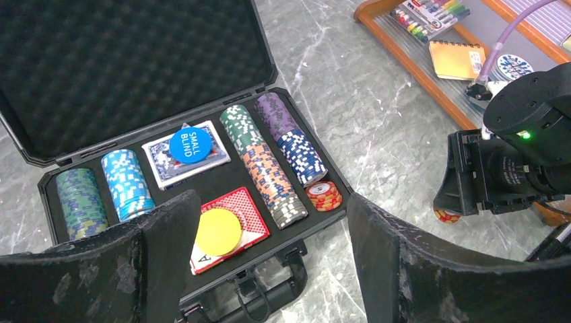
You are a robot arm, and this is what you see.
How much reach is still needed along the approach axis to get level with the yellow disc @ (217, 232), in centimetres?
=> 5.5 cm
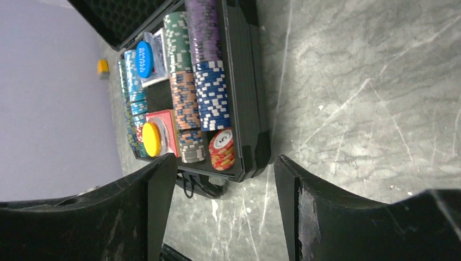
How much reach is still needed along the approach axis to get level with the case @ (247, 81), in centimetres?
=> 10.8 cm
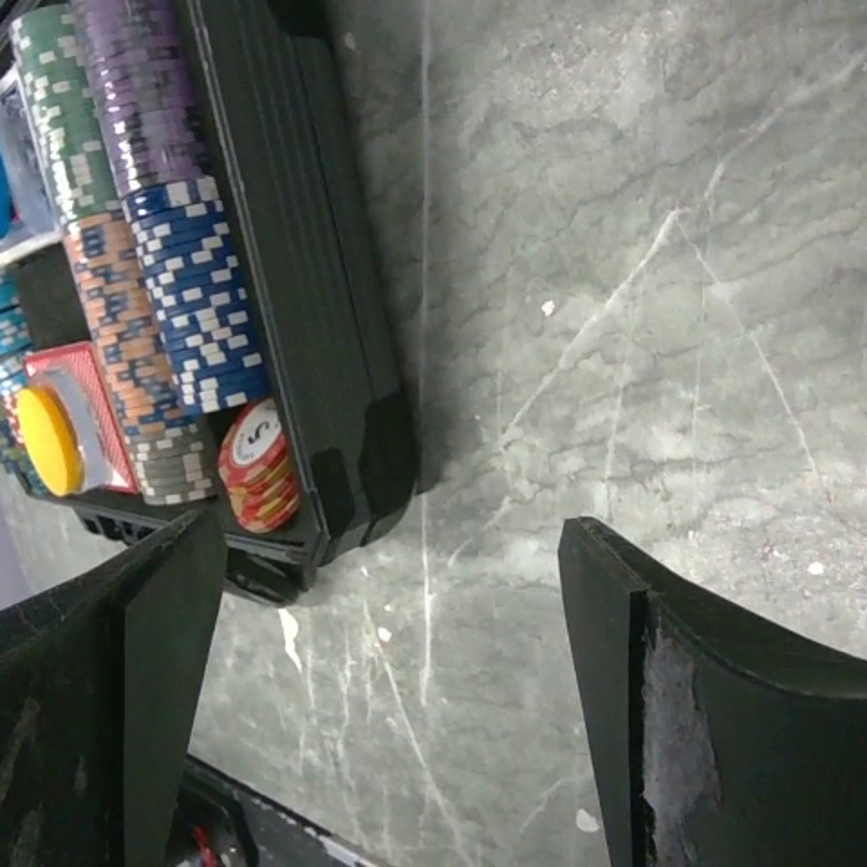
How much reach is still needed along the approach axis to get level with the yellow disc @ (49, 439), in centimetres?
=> 12.9 cm
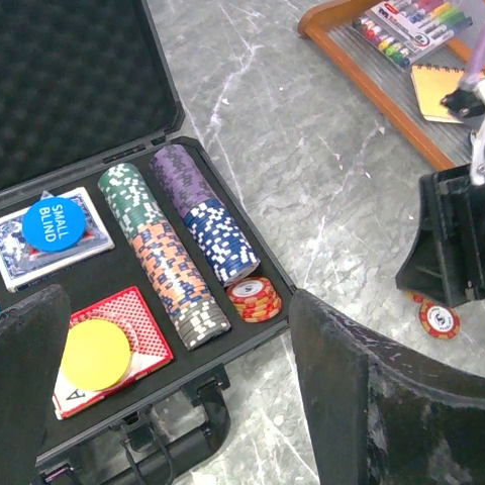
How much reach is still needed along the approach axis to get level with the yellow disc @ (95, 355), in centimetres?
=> 5.2 cm
